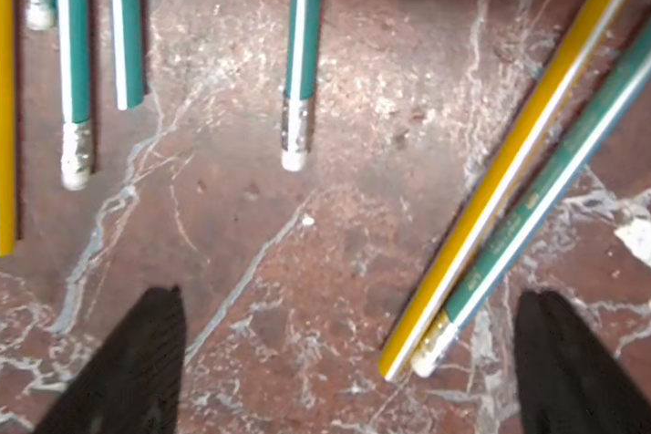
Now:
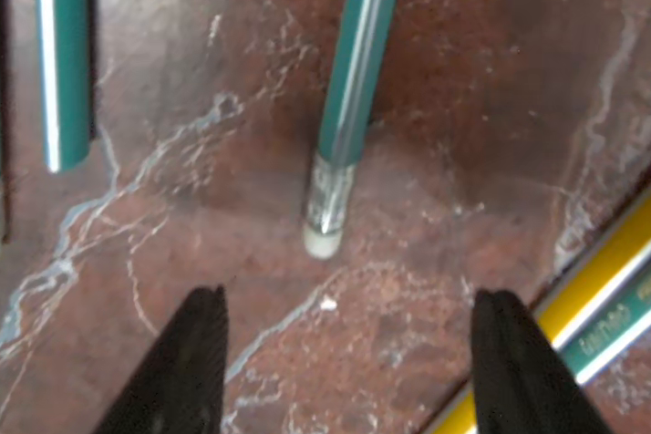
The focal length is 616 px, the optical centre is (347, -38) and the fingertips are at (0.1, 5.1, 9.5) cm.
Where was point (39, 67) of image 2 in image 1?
[113, 41]
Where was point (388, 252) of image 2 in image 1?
[345, 175]
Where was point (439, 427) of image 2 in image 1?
[399, 329]
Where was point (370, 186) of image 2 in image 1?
[326, 123]
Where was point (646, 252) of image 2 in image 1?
[519, 164]
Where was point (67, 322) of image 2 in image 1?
[132, 236]
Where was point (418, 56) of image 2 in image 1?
[345, 26]
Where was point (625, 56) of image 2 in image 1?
[483, 20]
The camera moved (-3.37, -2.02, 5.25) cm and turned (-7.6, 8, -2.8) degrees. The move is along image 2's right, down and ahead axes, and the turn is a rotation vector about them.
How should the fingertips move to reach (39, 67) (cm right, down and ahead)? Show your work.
Match in image 1: (113, 41)
Lens distortion: small
Corrected for the turn = (113, 41) rotated by (7.6, -8, 2.8) degrees = (9, -53)
Shift in y = -53 − 67 = -120 px
Pixels from centre = -53 − (-38) = -15 px
Depth = (focal length × move down − pixels from centre × move ahead) ÷ shift = (616 × (-2.02) − (-15) × 5.25) ÷ (-120) = (-1244.32 − (-78.75)) ÷ (-120) = -1165.57 ÷ (-120) = 9.7 cm
Right of the camera ≈ -4.8 cm
Down from the camera ≈ 1.5 cm
Offset = (right, down, depth) − fingertips = (-4.8, 1.5, 9.7) − (0.1, 5.1, 9.5) = (-4.9, -3.6, 0.2) cm
Is that point where the fingertips would close? no
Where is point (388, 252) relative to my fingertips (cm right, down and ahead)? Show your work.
Match in image 1: (345, 175)
Lens distortion: small
Corrected for the turn = (345, 175) rotated by (7.6, -8, 2.8) degrees = (252, 86)
Shift in y = 86 − 252 = -166 px
Pixels from centre = 86 − (-38) = 124 px
Depth = (focal length × move down − pixels from centre × move ahead) ÷ shift = (616 × (-2.02) − 124 × 5.25) ÷ (-166) = (-1244.32 − 651) ÷ (-166) = -1895.32 ÷ (-166) = 11.4 cm
Right of the camera ≈ 0.8 cm
Down from the camera ≈ 5.0 cm
Offset = (right, down, depth) − fingertips = (0.8, 5.0, 11.4) − (0.1, 5.1, 9.5) = (0.7, -0.1, 1.9) cm
Is that point where the fingertips would close? no
